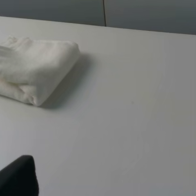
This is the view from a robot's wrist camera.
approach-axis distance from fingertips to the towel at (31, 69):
35.6cm.
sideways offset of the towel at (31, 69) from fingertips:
17.5cm to the left.
